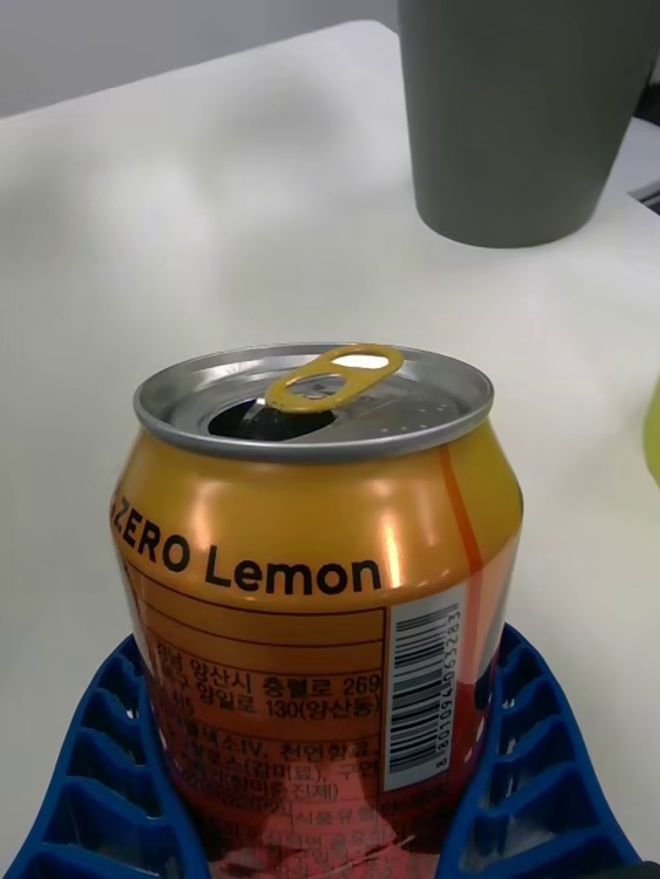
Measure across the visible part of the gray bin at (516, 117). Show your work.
Physical span ≈ 16.0 cm
Edges: (409, 124), (629, 124)
Span in pixels = 629 - 409 = 220 px
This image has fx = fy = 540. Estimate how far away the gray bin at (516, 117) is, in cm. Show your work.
Depth = focal length · physical span / span in pixels = 540 · 16.0 / 220 = 39.3 cm
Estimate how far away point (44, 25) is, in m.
1.059
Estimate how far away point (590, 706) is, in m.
0.236
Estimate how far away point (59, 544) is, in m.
0.319
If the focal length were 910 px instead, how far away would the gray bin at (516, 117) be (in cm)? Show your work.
Depth = focal length · physical span / span in pixels = 910 · 16.0 / 220 = 66.2 cm
